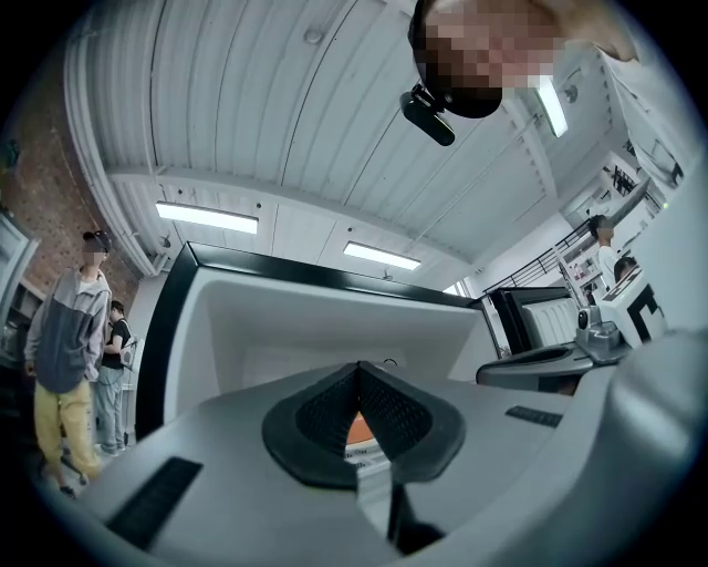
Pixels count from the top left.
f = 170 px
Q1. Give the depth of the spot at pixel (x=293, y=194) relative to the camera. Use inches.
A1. 60.6 in

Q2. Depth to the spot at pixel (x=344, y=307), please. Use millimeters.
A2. 158 mm

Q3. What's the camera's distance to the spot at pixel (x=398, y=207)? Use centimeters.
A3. 192.8 cm

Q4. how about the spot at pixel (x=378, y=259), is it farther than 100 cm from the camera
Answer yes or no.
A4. yes

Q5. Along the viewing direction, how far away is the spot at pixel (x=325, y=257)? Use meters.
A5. 2.639 m

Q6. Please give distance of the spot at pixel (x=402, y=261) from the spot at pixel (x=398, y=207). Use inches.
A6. 29.0 in

